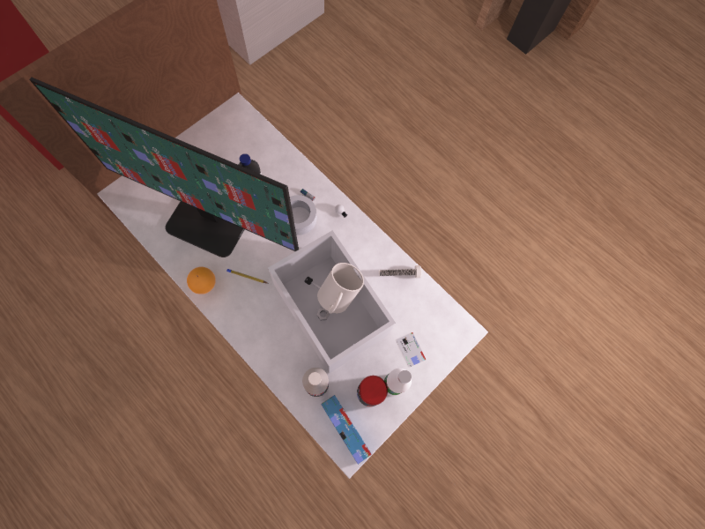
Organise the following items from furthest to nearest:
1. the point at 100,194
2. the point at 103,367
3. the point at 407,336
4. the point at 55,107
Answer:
the point at 103,367, the point at 100,194, the point at 407,336, the point at 55,107

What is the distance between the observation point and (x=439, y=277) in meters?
2.31

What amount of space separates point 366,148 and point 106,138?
1.53 metres

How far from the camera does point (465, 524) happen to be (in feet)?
6.46

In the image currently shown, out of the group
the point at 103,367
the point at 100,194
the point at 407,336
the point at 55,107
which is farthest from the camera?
the point at 103,367

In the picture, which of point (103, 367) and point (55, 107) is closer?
point (55, 107)

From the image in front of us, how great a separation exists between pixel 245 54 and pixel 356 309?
1.84m

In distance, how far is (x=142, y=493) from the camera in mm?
1954

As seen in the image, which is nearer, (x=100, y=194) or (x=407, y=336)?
(x=407, y=336)

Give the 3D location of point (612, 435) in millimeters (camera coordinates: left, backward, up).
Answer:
(-1144, -2108, -749)

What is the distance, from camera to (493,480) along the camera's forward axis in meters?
2.03

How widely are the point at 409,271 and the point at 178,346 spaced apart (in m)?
1.25

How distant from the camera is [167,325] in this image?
2.17 m

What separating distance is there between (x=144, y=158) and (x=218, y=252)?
353 millimetres

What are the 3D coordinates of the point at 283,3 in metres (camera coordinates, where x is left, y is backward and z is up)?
(0.359, -2.494, 1.353)

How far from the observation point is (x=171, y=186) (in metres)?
1.29

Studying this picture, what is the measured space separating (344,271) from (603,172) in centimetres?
190.9

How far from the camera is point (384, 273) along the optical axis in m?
1.41

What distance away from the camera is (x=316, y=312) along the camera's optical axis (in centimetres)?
138.8

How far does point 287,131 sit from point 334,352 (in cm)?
153.6

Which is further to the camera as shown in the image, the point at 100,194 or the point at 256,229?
the point at 100,194

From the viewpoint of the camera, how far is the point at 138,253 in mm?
2279

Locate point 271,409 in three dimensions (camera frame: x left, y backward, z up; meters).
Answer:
(0.349, -2.080, -0.628)
